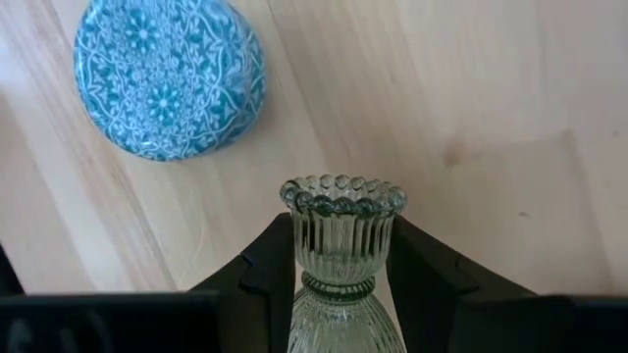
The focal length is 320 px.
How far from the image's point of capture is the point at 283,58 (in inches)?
5.21

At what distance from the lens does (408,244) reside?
0.08 m

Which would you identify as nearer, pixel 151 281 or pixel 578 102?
pixel 578 102

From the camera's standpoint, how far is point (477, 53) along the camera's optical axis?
0.12m

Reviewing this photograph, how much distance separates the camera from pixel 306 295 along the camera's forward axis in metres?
0.10

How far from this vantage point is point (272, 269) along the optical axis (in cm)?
6.8

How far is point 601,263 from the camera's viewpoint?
12.6 cm

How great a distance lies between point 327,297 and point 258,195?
0.06m

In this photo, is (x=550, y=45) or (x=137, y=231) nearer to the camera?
(x=550, y=45)

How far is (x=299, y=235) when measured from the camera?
0.10m

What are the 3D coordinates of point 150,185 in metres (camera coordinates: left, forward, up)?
(0.078, 0.152, -0.005)

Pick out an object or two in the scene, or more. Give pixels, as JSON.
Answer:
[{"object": "pale green ribbed glass holder", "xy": [342, 230]}]

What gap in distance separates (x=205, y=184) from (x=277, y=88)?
0.180 ft

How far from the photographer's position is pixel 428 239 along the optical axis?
8.5 centimetres

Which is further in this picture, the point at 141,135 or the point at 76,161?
the point at 76,161

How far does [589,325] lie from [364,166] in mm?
102

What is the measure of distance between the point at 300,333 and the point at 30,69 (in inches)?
6.89

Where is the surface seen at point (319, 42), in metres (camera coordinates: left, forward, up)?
(-0.003, 0.129, 0.054)
